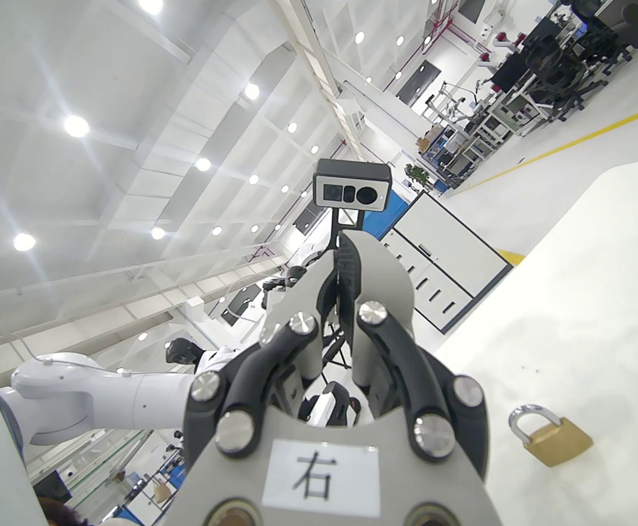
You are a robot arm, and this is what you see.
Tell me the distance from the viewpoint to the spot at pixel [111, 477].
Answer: 13.7 ft
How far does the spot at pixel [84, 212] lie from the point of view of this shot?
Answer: 10.4 ft
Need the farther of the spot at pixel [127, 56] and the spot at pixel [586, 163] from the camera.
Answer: The spot at pixel [127, 56]
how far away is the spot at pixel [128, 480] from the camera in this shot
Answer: 13.8 ft
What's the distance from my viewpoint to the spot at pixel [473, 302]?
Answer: 6.9 ft
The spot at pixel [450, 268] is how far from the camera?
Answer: 7.1 ft
